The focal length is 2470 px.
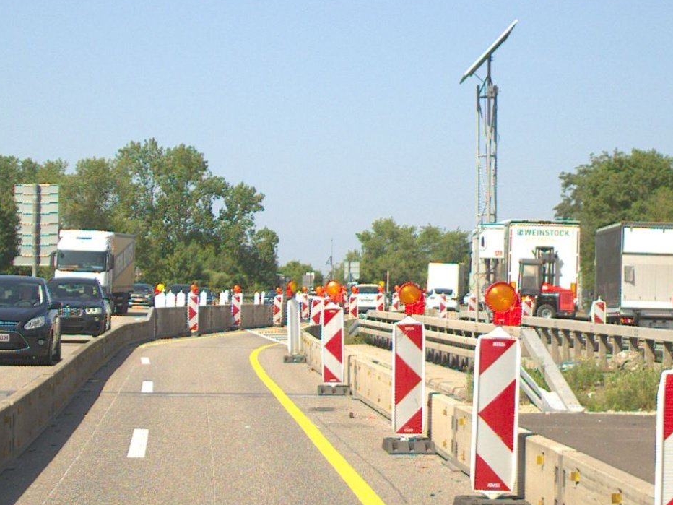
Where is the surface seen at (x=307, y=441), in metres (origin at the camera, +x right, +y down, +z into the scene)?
(-0.27, 1.79, 23.54)

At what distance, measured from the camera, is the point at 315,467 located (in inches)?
793

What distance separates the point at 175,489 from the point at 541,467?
9.91 feet

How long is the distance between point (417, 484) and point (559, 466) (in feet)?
9.33

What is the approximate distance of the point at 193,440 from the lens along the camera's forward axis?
23.4 metres

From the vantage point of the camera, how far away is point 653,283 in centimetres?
6659

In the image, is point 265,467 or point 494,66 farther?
point 494,66

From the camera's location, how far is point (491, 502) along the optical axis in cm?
1614

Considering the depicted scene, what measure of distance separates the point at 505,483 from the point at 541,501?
0.26 m

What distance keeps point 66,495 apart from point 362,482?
8.57 ft

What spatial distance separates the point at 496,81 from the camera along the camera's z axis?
164 feet

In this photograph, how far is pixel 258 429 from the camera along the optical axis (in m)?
25.2

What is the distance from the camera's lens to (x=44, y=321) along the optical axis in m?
44.1

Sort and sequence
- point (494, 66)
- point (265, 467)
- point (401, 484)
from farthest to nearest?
point (494, 66) > point (265, 467) > point (401, 484)

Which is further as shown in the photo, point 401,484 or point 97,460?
point 97,460

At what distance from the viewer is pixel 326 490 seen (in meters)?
18.1

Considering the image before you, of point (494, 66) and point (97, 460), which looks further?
point (494, 66)

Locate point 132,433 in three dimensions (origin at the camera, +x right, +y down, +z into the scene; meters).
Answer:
(-2.03, 1.78, 24.48)

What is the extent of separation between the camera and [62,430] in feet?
79.6

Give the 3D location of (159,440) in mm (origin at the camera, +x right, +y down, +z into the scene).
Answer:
(-1671, 1766, 23374)

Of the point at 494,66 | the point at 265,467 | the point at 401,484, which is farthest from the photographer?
the point at 494,66

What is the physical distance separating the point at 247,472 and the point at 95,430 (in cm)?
514

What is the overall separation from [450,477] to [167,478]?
2.25m
